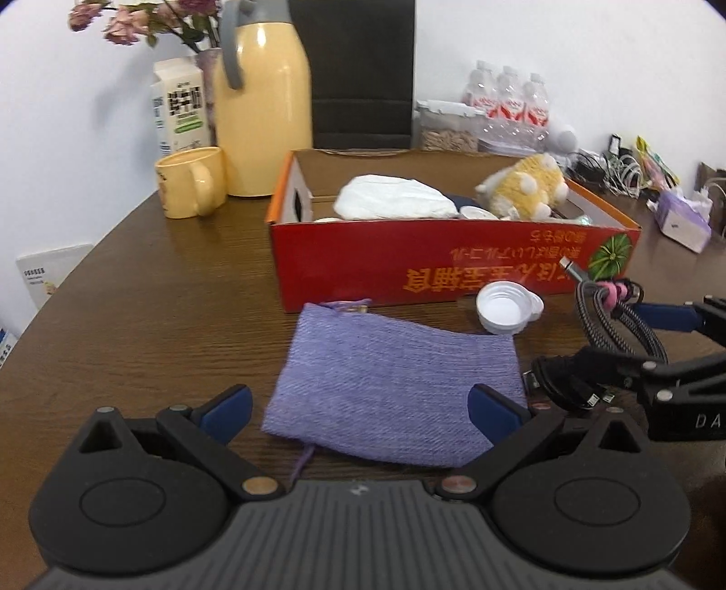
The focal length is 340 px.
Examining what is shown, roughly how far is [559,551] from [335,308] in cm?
18.9

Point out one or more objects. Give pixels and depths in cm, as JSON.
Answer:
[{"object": "yellow mug", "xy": [191, 188], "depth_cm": 36.7}]

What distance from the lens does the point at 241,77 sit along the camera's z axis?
0.325 m

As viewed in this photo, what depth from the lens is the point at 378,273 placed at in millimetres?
226

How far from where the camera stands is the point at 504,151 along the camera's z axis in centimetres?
53.1

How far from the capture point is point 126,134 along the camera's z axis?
55.4cm

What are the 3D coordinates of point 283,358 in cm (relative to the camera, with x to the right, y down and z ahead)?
(-4.8, 3.5, 20.7)

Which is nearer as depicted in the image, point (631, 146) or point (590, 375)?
point (590, 375)

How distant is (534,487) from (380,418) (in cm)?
12.0

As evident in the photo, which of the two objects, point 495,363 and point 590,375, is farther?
point 495,363

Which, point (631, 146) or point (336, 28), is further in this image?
point (631, 146)

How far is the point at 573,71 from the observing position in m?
0.524

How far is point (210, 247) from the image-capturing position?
0.325 meters

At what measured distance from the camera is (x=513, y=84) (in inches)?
21.36

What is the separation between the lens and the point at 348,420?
16.4 centimetres

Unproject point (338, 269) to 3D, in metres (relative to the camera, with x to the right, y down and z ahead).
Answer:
(-0.015, -0.022, 0.220)

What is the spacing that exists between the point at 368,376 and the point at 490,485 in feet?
0.436

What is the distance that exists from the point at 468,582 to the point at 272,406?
0.145 m
